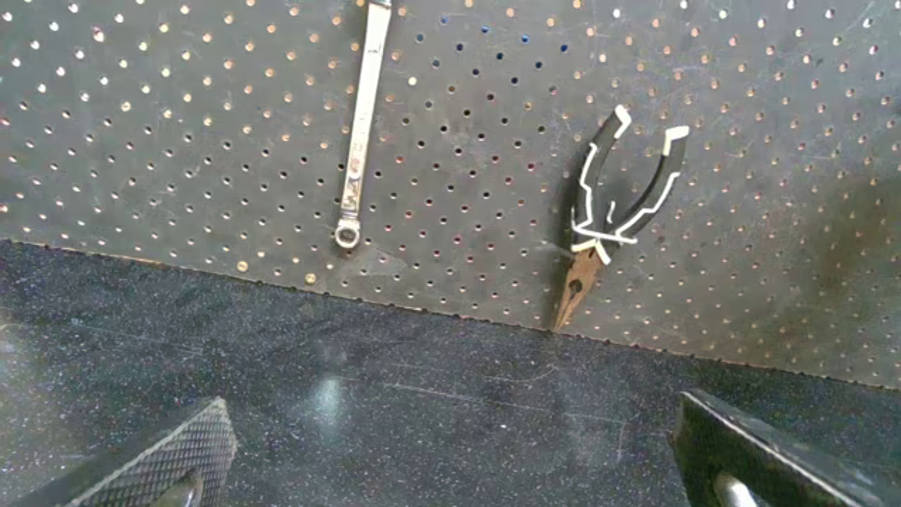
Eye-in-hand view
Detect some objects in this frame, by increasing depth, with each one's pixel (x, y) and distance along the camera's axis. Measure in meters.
- gray perforated metal sheet: [207, 135], 0.306 m
- silver metal wrench: [344, 220], 0.329 m
- black needle-nose pliers: [601, 223], 0.334 m

